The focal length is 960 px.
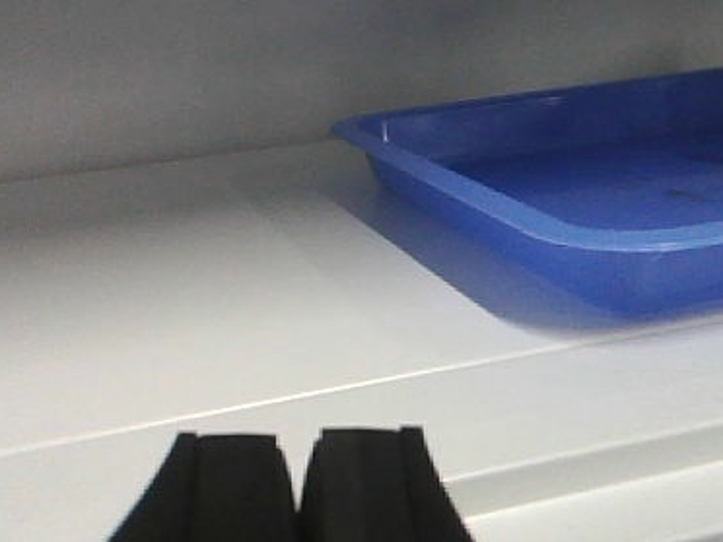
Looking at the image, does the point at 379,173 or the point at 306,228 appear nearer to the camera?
the point at 306,228

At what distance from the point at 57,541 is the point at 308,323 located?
127 millimetres

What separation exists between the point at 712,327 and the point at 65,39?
1.331 ft

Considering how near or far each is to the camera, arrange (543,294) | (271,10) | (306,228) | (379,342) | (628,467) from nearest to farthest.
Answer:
(628,467), (379,342), (543,294), (306,228), (271,10)

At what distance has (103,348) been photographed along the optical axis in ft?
1.026

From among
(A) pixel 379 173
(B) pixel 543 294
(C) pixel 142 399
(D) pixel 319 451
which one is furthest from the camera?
(A) pixel 379 173

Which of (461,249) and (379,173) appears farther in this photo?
(379,173)

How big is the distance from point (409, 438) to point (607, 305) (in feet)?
0.689

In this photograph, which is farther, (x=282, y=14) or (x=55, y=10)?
(x=282, y=14)

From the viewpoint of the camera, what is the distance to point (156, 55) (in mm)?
570

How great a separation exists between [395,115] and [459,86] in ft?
0.471

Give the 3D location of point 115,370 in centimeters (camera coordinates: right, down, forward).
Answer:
(-7.7, 3.1, 29.7)

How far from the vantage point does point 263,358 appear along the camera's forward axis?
298 millimetres

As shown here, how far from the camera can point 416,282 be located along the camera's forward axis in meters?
0.350

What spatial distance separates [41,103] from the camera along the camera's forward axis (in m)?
0.557

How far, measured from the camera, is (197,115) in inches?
23.16

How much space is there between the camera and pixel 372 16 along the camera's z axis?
60.6 centimetres

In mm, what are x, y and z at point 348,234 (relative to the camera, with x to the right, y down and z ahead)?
(-5, -16, 412)

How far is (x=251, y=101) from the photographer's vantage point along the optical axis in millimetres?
597

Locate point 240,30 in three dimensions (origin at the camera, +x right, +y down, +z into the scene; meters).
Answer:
(-0.074, -0.148, 0.582)

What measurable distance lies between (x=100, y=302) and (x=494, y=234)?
0.488 feet

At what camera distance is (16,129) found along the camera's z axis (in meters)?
0.556

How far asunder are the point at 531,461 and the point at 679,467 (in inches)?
1.41
